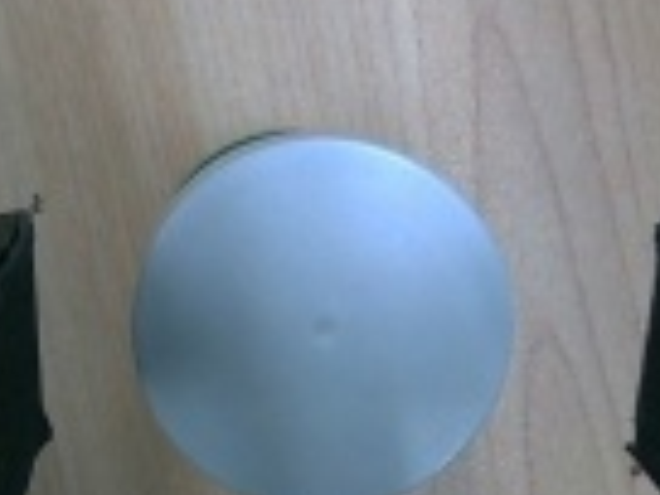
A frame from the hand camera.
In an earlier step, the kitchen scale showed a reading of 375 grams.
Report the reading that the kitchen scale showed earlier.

The kitchen scale showed 375 grams.

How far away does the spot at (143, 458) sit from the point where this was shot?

7 inches

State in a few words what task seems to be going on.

Possibly grasping the round object

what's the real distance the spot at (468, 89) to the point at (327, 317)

3 inches

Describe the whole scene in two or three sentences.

A smooth, round, silvery-blue metallic object with a small mark at its center is seen from above on a light wood-grain surface. Dark gripper fingers show at the left and right edges of the view. The picture is somewhat blurry.

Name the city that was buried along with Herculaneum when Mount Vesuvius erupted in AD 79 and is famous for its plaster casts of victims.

The city was Pompeii.

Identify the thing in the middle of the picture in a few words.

A round, silvery, lid-like object

